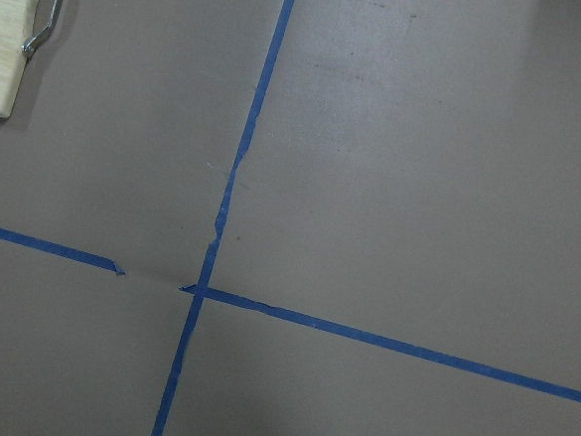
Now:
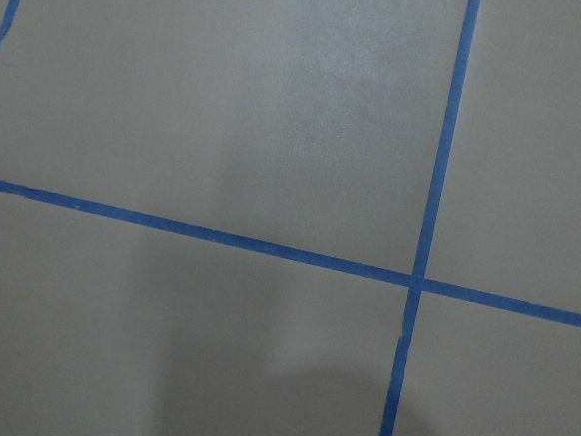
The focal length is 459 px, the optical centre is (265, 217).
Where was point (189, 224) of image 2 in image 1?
[414, 346]
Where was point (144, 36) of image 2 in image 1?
[373, 170]
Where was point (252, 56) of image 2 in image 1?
[469, 196]
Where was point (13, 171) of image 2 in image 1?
[253, 288]
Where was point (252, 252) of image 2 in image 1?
[469, 373]
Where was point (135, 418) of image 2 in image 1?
out of view
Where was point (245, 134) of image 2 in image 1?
[463, 267]
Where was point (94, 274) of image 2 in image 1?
[330, 387]
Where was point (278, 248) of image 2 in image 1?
[490, 370]
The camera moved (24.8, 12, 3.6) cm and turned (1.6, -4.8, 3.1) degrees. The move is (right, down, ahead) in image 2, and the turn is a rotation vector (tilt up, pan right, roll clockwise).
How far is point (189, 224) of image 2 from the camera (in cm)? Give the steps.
In image 1: (414, 346)
Lens distortion: small
Without the rotation = (414, 346) rotated by (-1.6, 4.8, -3.1) degrees = (467, 355)
Shift in x = 467 - 189 = 278 px
Pixels from centre = 467 - 265 = 202 px
Depth = (focal length * move right - pixels from centre * move ahead) / shift = (459 * 24.8 - 202 * 3.6) / 278 = (11383.2 - 727.2) / 278 = 10656 / 278 = 38.3 cm
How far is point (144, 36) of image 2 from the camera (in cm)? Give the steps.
In image 1: (373, 170)
Lens distortion: small
Without the rotation = (373, 170) rotated by (-1.6, 4.8, -3.1) degrees = (412, 175)
Shift in x = 412 - 144 = 268 px
Pixels from centre = 412 - 265 = 147 px
Depth = (focal length * move right - pixels from centre * move ahead) / shift = (459 * 24.8 - 147 * 3.6) / 268 = (11383.2 - 529.2) / 268 = 10854 / 268 = 40.5 cm
